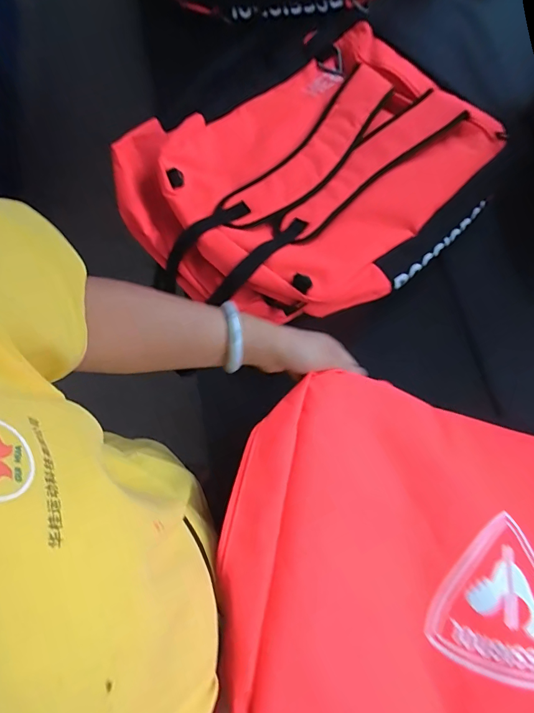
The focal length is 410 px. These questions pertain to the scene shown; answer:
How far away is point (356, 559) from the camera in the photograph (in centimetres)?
41.1

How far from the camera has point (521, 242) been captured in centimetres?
68.1

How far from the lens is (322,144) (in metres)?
0.66

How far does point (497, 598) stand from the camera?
0.39 metres

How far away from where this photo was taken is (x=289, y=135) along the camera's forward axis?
2.271ft

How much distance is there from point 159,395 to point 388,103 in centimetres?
60.2

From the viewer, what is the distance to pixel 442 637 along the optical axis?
1.260 ft

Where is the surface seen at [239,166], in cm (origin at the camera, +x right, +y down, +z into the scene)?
(-4.5, -30.7, 66.5)

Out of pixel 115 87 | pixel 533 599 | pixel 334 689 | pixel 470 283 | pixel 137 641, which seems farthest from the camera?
pixel 115 87

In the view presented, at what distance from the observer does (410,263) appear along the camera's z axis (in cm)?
58.9

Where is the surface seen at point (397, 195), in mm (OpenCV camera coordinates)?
(202, -250, 638)

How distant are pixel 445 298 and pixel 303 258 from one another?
0.30m

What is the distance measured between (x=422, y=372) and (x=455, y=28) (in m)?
0.79

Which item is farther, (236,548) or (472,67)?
(472,67)

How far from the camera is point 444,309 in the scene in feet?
2.39

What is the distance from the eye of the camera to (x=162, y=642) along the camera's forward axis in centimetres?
22.3

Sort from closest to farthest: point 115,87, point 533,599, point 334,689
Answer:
point 334,689 → point 533,599 → point 115,87

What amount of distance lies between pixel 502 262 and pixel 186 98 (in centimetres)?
64.6

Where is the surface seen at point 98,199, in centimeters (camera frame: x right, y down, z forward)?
(-60.0, -55.7, 146.2)

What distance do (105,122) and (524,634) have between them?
1.41m

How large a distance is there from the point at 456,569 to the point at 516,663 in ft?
0.29

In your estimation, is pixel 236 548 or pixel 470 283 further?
pixel 470 283

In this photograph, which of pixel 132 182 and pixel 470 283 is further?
pixel 470 283
